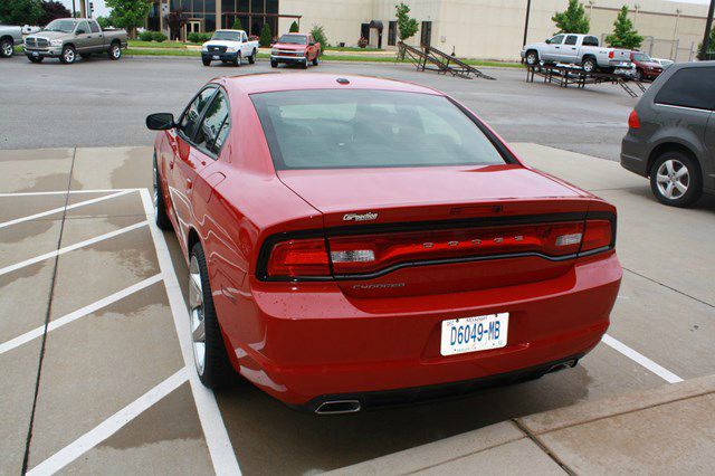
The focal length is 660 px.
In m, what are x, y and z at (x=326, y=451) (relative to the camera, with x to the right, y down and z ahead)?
(-0.14, 0.98, 3.06)

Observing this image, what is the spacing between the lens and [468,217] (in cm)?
272

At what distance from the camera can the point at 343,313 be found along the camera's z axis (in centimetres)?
255

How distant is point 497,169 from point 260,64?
115ft

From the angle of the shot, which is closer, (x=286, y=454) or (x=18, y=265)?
(x=286, y=454)

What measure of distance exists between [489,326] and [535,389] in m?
1.12

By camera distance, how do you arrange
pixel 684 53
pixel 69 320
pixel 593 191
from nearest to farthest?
pixel 69 320 → pixel 593 191 → pixel 684 53

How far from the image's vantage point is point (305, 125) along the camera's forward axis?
11.9 feet

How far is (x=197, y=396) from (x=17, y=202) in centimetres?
494

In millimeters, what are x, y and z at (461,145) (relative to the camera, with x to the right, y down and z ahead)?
(594, -524, 3783)

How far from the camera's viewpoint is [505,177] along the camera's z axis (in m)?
3.28

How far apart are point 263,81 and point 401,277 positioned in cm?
207

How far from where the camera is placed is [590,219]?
10.1ft

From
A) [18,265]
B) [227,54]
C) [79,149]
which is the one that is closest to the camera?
[18,265]

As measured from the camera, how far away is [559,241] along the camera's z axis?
2.97 m

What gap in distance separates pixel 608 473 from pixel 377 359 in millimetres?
1068

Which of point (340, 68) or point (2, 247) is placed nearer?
point (2, 247)

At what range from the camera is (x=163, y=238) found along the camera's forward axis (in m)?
6.22

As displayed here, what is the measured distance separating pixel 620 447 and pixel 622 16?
6095 cm

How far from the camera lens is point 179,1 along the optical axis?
64938 mm

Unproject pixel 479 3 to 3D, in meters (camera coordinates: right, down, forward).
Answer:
(11.67, -22.32, 63.41)

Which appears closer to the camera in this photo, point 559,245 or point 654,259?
point 559,245

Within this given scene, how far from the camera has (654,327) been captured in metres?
4.55
